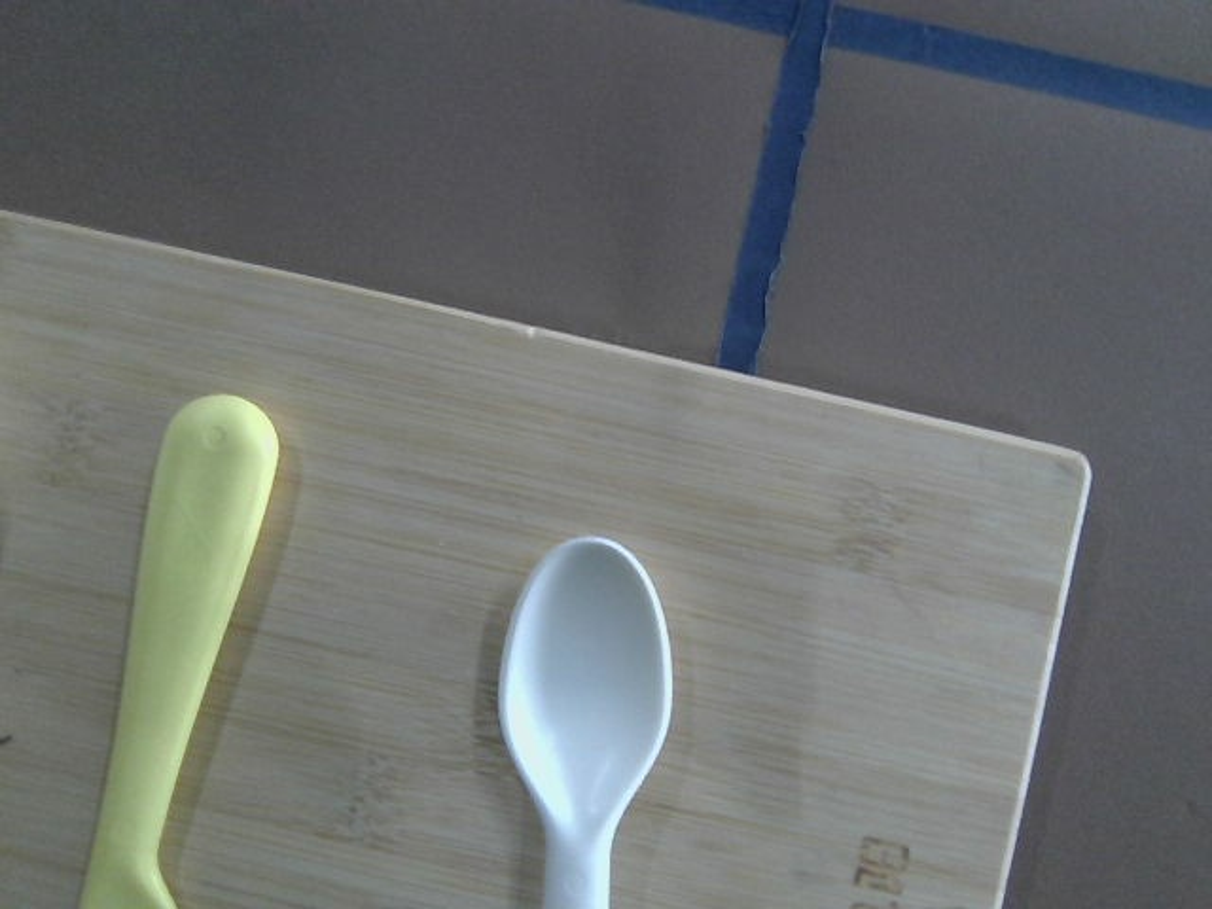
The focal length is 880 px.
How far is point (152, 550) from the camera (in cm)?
17.6
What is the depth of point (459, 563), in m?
0.183
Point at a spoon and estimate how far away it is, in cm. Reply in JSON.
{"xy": [588, 677], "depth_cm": 17.9}
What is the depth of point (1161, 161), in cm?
19.4
